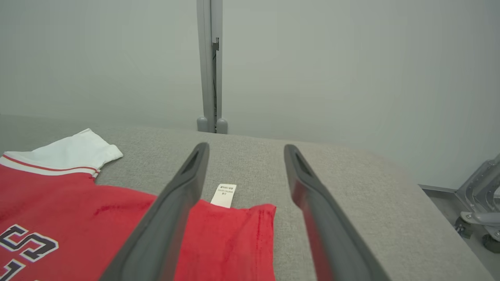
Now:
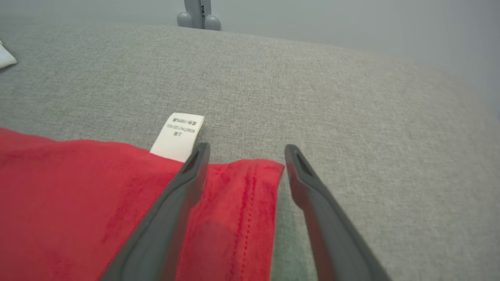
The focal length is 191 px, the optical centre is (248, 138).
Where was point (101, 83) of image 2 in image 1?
[176, 169]
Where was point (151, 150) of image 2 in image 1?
[211, 202]
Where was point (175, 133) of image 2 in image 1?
[222, 193]
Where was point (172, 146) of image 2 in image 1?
[221, 200]
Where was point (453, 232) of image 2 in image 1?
[371, 244]
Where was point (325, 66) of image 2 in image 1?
hidden
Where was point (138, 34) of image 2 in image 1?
[189, 140]
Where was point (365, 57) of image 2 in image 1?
[321, 149]
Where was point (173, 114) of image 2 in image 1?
[220, 184]
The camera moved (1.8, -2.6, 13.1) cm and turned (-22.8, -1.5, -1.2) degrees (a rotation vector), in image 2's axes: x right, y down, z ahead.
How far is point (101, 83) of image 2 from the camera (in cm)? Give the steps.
Match in image 1: (176, 169)
Lens distortion: small
With the camera's turn undone = (176, 169) rotated by (22.8, 1.5, 1.2) degrees = (181, 90)
Parallax in x = 181 - 101 = 80 px
Pixels from centre = 181 - 248 = -67 px
Depth = (focal length * move right - pixels from centre * move ahead) / parallax = (191 * 1.8 - (-67) * 13.1) / 80 = (343.8 - (-877.7)) / 80 = 1221.5 / 80 = 15.3 cm
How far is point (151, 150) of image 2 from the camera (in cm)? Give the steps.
Match in image 1: (211, 202)
Lens distortion: small
With the camera's turn undone = (211, 202) rotated by (22.8, 1.5, 1.2) degrees = (217, 123)
Parallax in x = 217 - 151 = 66 px
Pixels from centre = 217 - 248 = -31 px
Depth = (focal length * move right - pixels from centre * move ahead) / parallax = (191 * 1.8 - (-31) * 13.1) / 66 = (343.8 - (-406.1)) / 66 = 749.9 / 66 = 11.4 cm
